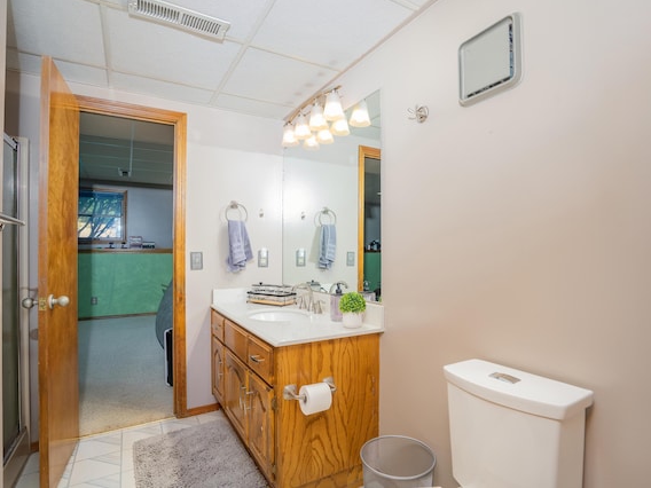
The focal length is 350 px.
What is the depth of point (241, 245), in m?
2.590
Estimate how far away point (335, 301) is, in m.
1.954
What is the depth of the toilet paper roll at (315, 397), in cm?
149.3
